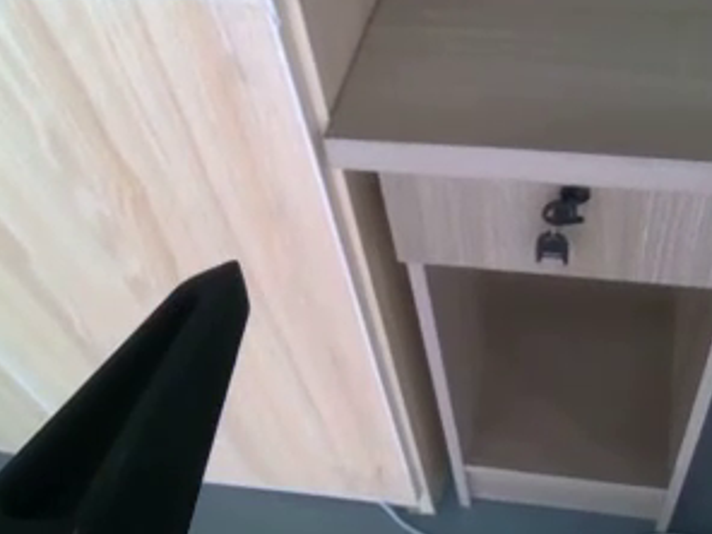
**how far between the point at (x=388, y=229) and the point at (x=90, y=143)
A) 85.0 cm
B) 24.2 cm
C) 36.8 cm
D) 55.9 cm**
B

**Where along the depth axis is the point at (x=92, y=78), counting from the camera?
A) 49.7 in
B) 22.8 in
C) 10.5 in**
B

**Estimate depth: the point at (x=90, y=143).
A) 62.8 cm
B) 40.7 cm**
A

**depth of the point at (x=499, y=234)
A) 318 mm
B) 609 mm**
B

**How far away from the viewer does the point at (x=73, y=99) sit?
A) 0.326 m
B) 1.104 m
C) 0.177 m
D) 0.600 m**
D

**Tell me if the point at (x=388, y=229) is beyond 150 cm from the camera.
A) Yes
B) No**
B

